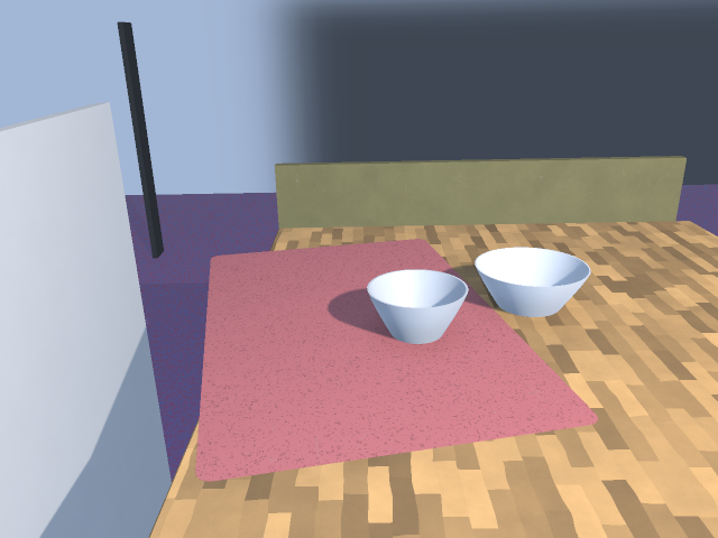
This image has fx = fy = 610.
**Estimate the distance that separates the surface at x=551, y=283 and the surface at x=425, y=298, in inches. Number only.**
7.5

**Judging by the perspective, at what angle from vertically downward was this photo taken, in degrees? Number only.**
69

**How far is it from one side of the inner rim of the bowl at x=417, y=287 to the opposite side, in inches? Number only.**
4.5

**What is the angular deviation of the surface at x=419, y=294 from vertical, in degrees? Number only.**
26

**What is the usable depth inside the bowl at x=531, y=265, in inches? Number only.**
2.0

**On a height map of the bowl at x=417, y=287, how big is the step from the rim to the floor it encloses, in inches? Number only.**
2.1

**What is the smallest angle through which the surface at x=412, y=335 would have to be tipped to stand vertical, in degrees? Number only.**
28

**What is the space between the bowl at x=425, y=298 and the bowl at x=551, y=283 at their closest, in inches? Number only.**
1.6

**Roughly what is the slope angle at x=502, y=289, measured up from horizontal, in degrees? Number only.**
61

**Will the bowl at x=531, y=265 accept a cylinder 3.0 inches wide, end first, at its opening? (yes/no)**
Yes

